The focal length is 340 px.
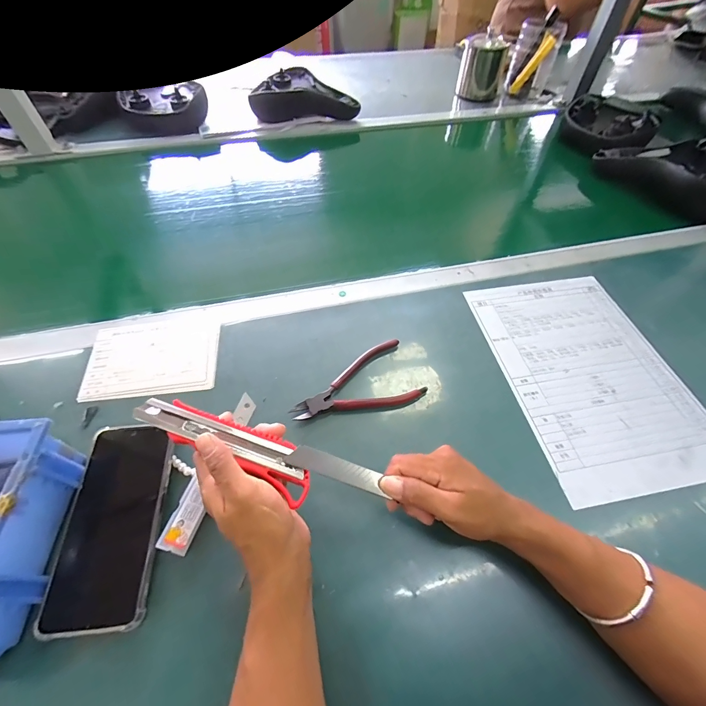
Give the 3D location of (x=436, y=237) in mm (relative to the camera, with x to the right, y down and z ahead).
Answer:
(322, -444, 1327)

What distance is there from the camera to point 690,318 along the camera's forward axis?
0.657m

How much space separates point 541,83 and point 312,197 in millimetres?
782

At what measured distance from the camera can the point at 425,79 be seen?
3.146 feet

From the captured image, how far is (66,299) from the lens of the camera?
1976 mm

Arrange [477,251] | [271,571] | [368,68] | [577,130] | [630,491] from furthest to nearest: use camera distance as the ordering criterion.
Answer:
[477,251], [368,68], [577,130], [630,491], [271,571]

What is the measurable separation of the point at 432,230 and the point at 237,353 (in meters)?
1.098

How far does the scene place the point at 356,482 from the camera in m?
0.289

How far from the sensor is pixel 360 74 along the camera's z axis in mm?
1064

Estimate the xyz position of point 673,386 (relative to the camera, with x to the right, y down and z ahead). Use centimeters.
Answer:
(38.4, 4.0, 41.2)

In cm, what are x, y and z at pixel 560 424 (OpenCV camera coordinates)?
(23.1, 7.9, 38.3)

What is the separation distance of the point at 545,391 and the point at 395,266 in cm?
110.1

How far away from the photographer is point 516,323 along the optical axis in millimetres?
467

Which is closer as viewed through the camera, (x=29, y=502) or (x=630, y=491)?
(x=29, y=502)

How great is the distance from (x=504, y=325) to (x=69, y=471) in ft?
1.666

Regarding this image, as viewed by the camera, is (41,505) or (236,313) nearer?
(41,505)

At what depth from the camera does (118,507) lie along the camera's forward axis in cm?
37.9

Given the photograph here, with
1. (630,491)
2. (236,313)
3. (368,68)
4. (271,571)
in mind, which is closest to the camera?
(271,571)

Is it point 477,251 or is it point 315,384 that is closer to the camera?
point 315,384

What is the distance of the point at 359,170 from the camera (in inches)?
47.39

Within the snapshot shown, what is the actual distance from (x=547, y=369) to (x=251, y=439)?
35.6 cm

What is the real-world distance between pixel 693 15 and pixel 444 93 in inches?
45.51

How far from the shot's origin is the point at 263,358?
1.400 feet
